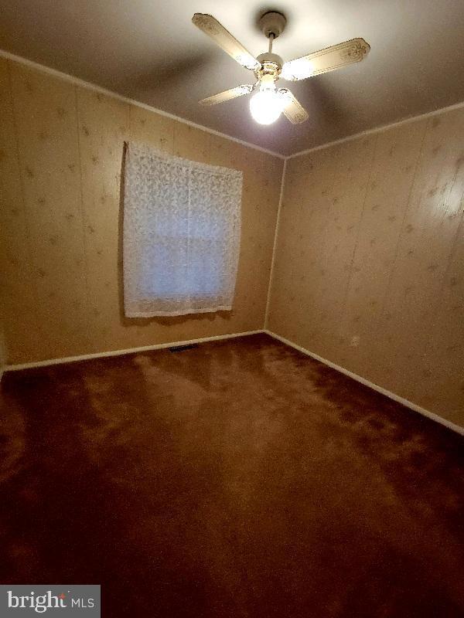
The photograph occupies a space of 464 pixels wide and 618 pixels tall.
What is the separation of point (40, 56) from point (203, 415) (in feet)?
8.82

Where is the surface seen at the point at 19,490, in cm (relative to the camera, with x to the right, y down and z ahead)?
(-100, 85, 123)

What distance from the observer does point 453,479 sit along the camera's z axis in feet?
5.01

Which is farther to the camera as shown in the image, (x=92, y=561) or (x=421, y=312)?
(x=421, y=312)

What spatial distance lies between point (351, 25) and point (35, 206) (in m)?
2.33

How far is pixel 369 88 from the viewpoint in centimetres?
176

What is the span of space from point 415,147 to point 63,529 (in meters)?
3.27

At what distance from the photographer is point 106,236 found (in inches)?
92.9

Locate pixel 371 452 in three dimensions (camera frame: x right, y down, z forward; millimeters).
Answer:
(898, 923, 1680)

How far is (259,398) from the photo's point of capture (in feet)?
7.11

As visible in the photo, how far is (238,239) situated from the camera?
304 centimetres

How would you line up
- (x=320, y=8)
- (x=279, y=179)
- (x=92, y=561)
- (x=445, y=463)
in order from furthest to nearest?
(x=279, y=179)
(x=445, y=463)
(x=320, y=8)
(x=92, y=561)

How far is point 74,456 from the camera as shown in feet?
4.73

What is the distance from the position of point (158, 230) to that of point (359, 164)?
202 cm

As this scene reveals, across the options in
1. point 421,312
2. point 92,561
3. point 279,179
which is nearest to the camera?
point 92,561

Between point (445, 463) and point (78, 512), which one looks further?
point (445, 463)

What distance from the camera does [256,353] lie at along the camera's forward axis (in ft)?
9.92

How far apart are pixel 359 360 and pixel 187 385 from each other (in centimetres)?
168

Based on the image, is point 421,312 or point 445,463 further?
point 421,312

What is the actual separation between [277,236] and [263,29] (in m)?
2.20

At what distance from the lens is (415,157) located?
2.10m

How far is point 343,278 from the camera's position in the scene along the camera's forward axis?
2672 millimetres

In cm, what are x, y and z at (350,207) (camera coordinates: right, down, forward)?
(117, -100, 257)
